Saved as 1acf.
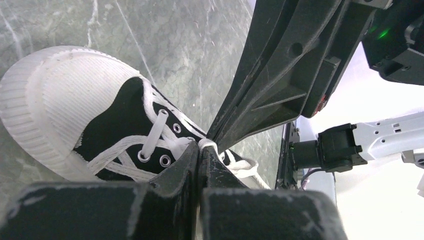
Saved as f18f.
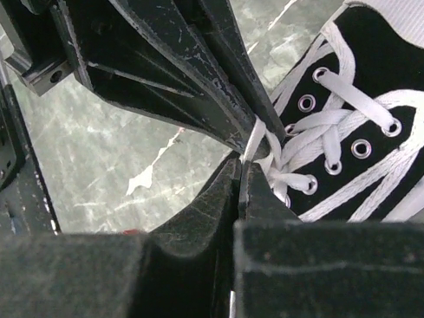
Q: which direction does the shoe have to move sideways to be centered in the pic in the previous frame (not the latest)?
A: right
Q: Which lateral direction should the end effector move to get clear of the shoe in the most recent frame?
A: left
